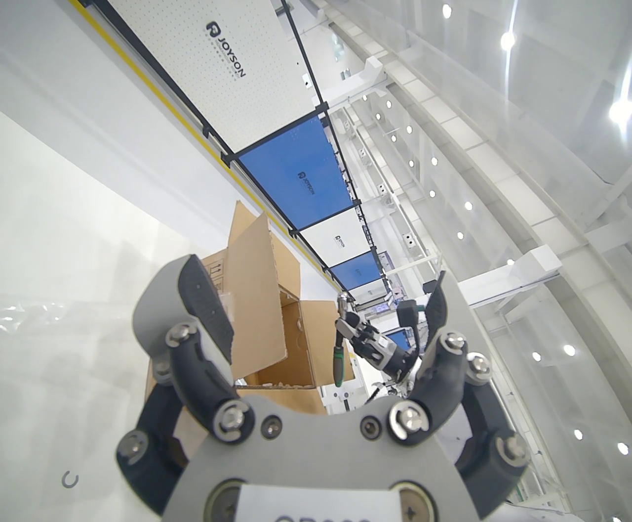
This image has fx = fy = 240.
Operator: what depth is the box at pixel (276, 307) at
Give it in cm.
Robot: 29.8 centimeters
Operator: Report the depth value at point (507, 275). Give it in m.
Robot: 4.882 meters
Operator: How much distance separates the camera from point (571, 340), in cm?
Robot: 468.2 centimeters
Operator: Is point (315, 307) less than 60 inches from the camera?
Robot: Yes
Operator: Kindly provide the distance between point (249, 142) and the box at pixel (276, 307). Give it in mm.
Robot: 2487 millimeters
